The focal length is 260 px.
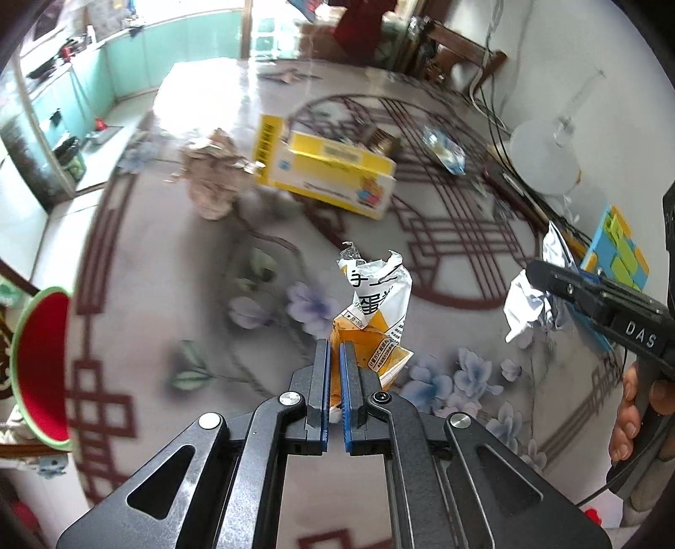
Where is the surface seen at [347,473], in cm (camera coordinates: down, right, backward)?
(14.8, 1.1, -15.5)

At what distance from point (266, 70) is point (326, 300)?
505 mm

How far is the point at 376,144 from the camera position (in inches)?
11.57

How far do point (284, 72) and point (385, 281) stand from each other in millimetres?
524

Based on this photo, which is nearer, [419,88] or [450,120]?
[450,120]

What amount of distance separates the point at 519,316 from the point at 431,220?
0.546ft

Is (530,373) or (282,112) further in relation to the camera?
(282,112)

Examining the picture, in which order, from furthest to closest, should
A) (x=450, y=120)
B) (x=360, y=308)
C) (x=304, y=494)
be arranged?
(x=450, y=120), (x=304, y=494), (x=360, y=308)

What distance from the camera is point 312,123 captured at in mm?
323

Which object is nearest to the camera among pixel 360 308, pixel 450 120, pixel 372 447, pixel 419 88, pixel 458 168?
pixel 372 447

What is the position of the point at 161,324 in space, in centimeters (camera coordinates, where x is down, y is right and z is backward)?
(3.9, -13.9, -17.5)

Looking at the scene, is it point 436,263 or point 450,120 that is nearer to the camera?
point 436,263

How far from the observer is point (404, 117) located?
39.1 cm

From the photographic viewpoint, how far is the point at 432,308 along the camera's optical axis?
9.04 inches

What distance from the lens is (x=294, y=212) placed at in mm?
246

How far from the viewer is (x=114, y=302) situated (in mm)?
170

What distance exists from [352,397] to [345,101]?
454 millimetres

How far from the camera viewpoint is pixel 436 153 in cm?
32.2

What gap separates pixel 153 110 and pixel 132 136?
80 mm

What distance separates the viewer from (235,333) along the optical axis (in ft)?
0.612

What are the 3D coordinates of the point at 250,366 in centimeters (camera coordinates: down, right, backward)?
(6.6, -6.1, -17.8)

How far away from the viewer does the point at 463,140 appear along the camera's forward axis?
40.8 centimetres

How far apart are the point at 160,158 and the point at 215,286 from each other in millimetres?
203
